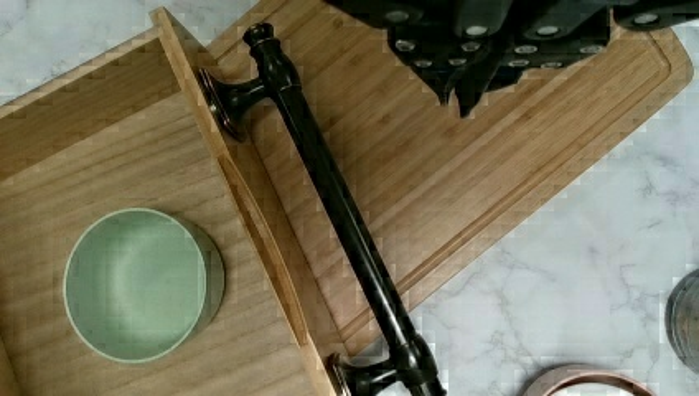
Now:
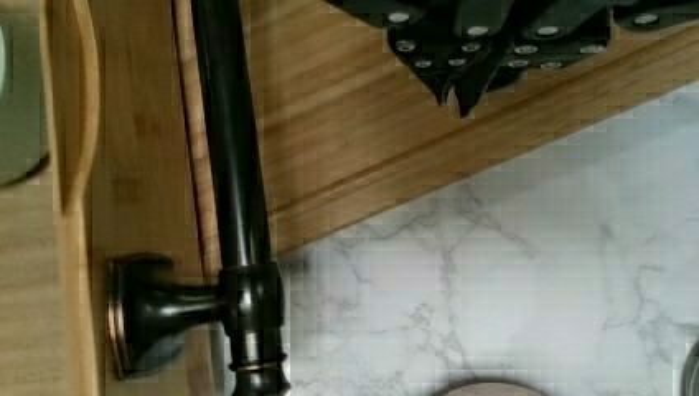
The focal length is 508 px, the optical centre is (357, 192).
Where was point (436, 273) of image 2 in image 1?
[496, 308]
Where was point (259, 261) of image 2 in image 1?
[408, 332]
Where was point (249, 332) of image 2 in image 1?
[422, 383]
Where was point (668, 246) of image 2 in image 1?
[632, 249]
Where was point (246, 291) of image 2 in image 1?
[410, 355]
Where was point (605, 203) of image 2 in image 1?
[587, 233]
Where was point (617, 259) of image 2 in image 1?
[605, 266]
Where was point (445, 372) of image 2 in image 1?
[523, 372]
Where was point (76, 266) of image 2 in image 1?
[319, 373]
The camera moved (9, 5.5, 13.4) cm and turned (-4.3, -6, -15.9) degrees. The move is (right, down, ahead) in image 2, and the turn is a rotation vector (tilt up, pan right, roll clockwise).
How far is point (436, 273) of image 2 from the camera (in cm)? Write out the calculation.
In image 1: (496, 308)
Lens distortion: small
With the camera's turn undone = (496, 308) rotated by (4.3, 6, 15.9) degrees = (518, 313)
Parallax in x = 518 - 436 = 82 px
Pixels from centre = 518 - 357 = 161 px
Depth = (focal length · move right - pixels from centre · move ahead) / parallax = (508 · 9 - 161 · 13.4) / 82 = (4572 - 2157.4) / 82 = 2414.6 / 82 = 29.4 cm
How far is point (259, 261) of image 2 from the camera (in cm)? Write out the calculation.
In image 1: (408, 332)
Lens distortion: small
With the camera's turn undone = (408, 332) rotated by (4.3, 6, 15.9) degrees = (425, 309)
Parallax in x = 425 - 259 = 166 px
Pixels from centre = 425 - 357 = 68 px
Depth = (focal length · move right - pixels from centre · move ahead) / parallax = (508 · 9 - 68 · 13.4) / 166 = (4572 - 911.2) / 166 = 3660.8 / 166 = 22.1 cm
